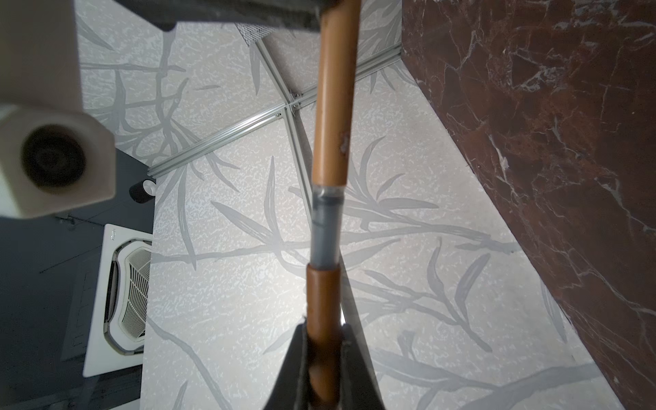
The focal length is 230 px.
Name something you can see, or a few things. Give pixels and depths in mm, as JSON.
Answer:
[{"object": "cap", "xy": [324, 302], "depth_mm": 78}]

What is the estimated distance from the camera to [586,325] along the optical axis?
34.7 cm

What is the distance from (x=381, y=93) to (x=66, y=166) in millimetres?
751

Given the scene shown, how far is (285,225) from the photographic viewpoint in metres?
0.650

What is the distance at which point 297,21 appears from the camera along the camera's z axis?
69 mm

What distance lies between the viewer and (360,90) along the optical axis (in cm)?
74.3

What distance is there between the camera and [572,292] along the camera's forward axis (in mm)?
350

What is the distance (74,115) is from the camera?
0.079 metres

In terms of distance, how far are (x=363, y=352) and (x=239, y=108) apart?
746mm

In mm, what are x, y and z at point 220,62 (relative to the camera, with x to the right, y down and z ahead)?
(-292, -363, 629)

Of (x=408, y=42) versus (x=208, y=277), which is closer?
(x=408, y=42)

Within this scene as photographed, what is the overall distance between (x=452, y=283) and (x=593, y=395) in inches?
9.53

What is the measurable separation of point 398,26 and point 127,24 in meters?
0.683

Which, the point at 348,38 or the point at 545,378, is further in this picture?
the point at 545,378

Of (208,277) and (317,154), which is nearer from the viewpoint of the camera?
(317,154)

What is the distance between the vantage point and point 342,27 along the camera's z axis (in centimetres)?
6.3

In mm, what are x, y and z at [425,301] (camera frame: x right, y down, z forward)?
(210, 194, 491)

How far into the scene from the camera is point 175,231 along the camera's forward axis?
2.474 ft
